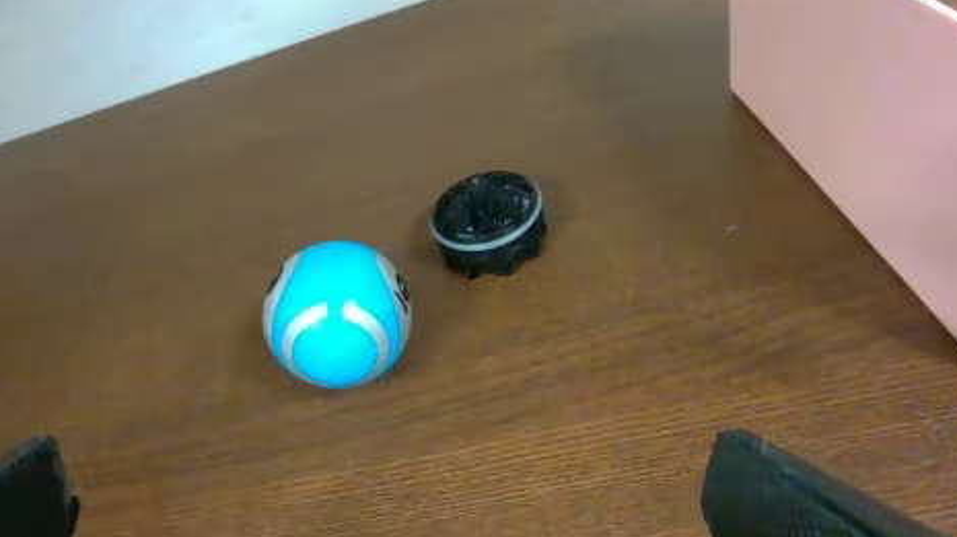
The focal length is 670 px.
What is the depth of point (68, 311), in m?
0.399
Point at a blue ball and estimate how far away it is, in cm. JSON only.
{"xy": [336, 317], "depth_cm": 25.0}
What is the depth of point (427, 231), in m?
0.344
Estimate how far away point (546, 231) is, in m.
0.315
